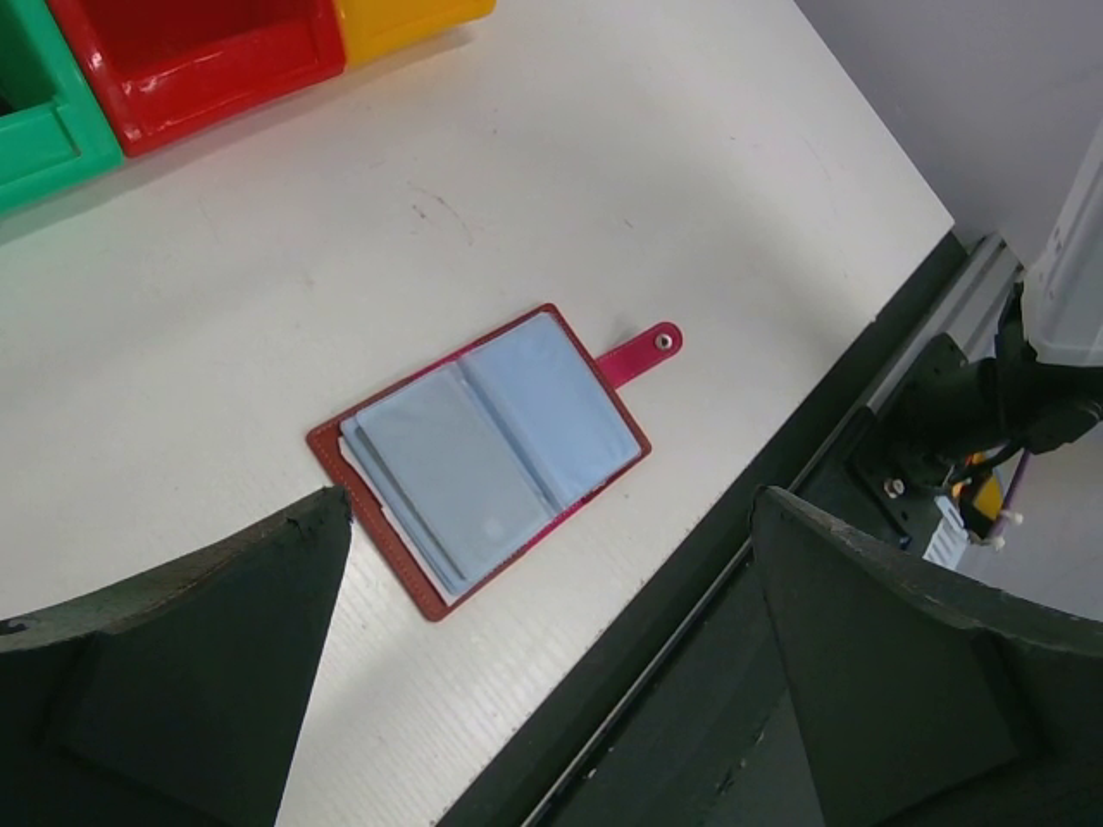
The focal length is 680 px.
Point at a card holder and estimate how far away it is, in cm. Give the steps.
Position in the image: (461, 464)
Edges: (466, 347), (574, 509)
Span in the image = sqrt((574 - 466)^2 + (509 - 347)^2) = 195 px
Actual span: about 9.9 cm
Distance from the camera = focal length * actual span / span in the image = 680 * 9.9 / 195 = 34.5 cm
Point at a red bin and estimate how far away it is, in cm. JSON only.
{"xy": [174, 68], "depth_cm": 27.8}
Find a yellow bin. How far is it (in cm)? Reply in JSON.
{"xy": [376, 26], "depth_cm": 34.0}
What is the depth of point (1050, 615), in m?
0.079
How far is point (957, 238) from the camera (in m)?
0.704
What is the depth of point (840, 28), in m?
0.664
